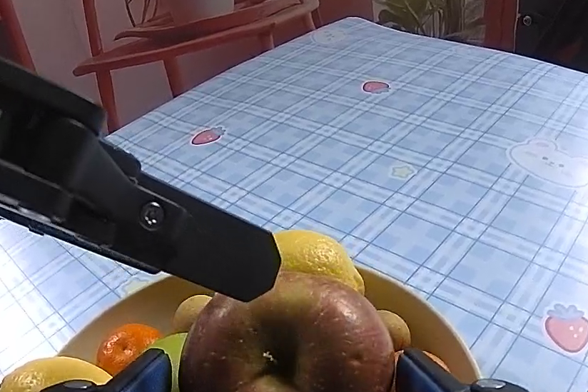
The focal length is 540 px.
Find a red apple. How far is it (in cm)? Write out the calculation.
Pixel: (287, 377)
Edge pixels: (181, 354), (390, 385)
Span in the image = √((390 − 181)² + (385 − 354)²) = 211 px
Actual span ≈ 5.3 cm
Depth = focal length × actual span ÷ span in the image = 540 × 5.3 ÷ 211 = 13.6 cm
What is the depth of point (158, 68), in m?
0.913
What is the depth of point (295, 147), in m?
0.404
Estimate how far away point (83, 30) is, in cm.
82.5
